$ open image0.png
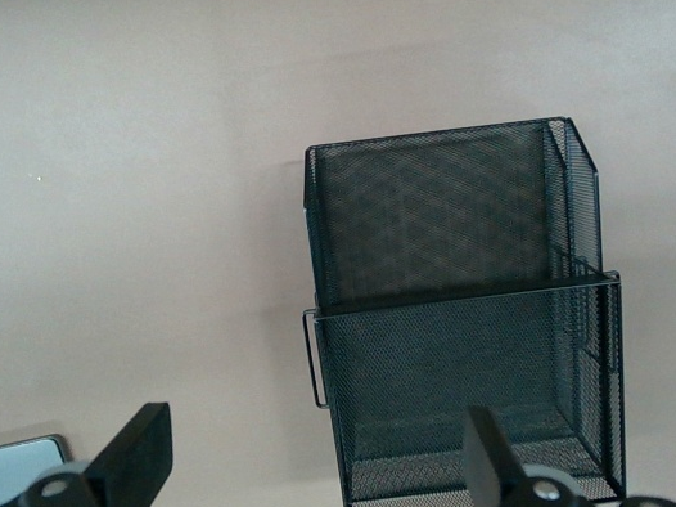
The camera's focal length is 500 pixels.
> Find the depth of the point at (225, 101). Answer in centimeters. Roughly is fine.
52 centimetres
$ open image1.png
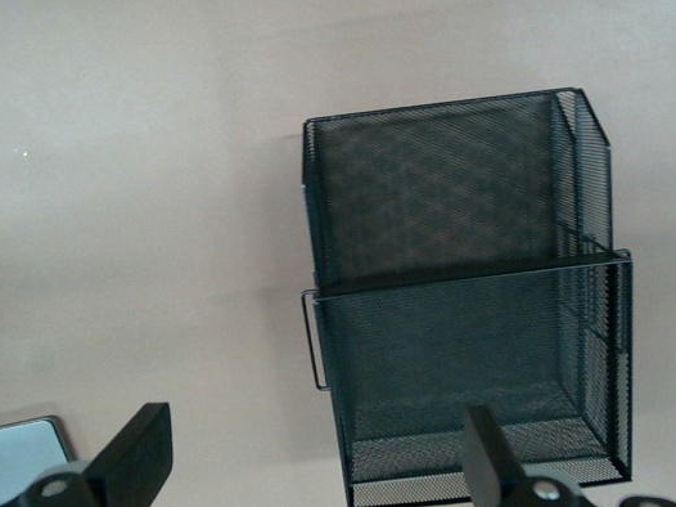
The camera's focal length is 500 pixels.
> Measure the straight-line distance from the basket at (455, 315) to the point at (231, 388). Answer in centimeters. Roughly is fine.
27 centimetres
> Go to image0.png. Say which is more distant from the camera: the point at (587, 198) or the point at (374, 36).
the point at (374, 36)
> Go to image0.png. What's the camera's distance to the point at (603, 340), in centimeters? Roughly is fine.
42 centimetres
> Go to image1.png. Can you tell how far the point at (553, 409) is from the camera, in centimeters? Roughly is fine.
53 centimetres
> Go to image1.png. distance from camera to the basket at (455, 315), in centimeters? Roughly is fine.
54 centimetres
